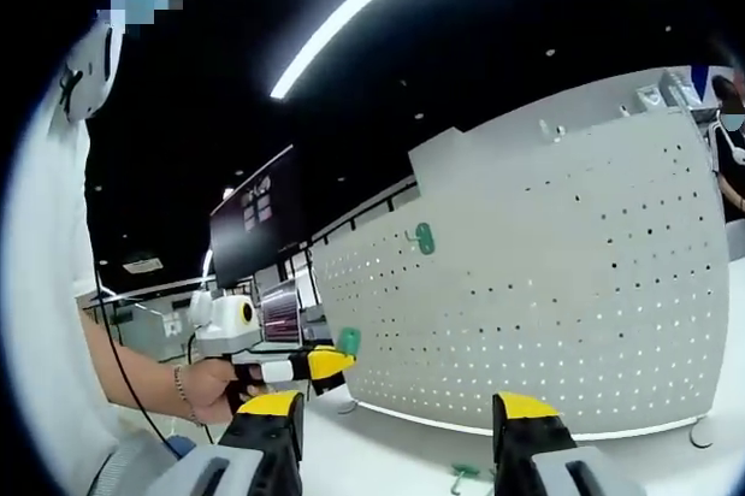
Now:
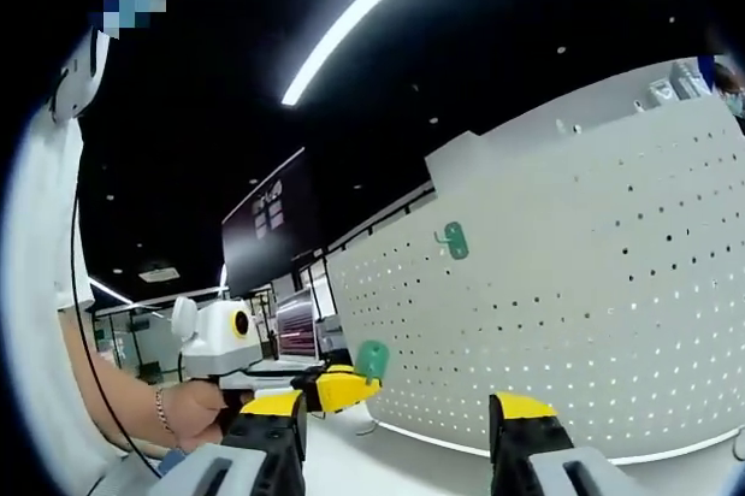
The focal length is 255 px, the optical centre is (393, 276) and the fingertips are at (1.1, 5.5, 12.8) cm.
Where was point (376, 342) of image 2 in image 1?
[355, 327]
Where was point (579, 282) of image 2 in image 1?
[548, 274]
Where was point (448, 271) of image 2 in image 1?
[418, 264]
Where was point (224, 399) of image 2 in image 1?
[235, 372]
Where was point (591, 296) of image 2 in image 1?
[560, 285]
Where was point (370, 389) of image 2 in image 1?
[351, 358]
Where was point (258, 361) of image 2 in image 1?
[258, 343]
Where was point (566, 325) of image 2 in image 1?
[537, 309]
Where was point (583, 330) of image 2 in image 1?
[553, 314]
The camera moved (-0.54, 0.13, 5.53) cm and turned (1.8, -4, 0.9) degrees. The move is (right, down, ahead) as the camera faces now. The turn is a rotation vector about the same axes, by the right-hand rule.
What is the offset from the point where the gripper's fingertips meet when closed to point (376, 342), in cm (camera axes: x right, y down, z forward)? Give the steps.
In image 1: (355, 327)
Lens distortion: small
With the camera's turn undone = (355, 327) rotated by (-1.8, 4, -0.9) degrees = (374, 335)
Parallax in y = 335 - 342 = -7 px, too small to triangulate
Depth ≈ 19.9 cm
Right of the camera ≈ -1.3 cm
Down from the camera ≈ 5.3 cm
From the fingertips = (right, down, depth) - fingertips = (-1.3, 5.3, 19.9) - (1.1, 5.5, 12.8) = (-2.4, -0.2, 7.1) cm
Between the fingers? no
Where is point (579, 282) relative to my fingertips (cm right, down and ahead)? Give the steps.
In image 1: (548, 274)
Lens distortion: too large to triangulate
Depth ≈ 19.7 cm
Right of the camera ≈ 17.8 cm
Down from the camera ≈ 0.5 cm
From the fingertips = (right, down, depth) - fingertips = (17.8, 0.5, 19.7) - (1.1, 5.5, 12.8) = (16.7, -5.0, 6.9) cm
Between the fingers? no
